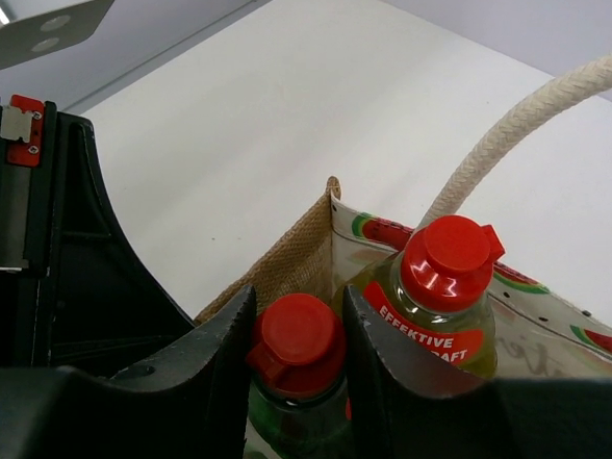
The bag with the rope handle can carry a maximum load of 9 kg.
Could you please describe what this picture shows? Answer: A black gripper is at a bottle with a red top, next to another red-topped bottle in an open bag with a white rope handle, on a pale surface.
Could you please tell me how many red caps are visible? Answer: Two red caps
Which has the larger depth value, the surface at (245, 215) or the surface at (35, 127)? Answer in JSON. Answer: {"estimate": "surface at (245, 215)"}
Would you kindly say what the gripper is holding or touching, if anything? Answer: A green bottle with a red top
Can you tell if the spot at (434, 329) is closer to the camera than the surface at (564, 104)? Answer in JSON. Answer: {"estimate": false}
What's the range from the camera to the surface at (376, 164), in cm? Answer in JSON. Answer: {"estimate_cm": 41.6}
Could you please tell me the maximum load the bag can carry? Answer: The bag can carry a maximum load of 9 kg.
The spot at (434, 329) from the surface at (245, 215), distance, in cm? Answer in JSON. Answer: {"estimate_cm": 27.2}
